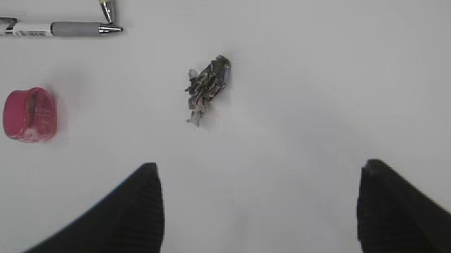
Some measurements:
Does the TCP fall short of the grey paper scrap after 30 cm along its heading? Reply YES or NO.
NO.
Measure the sideways offset of the grey paper scrap from the jaws. In centimetres, please.
Estimate: 3.4 cm to the left.
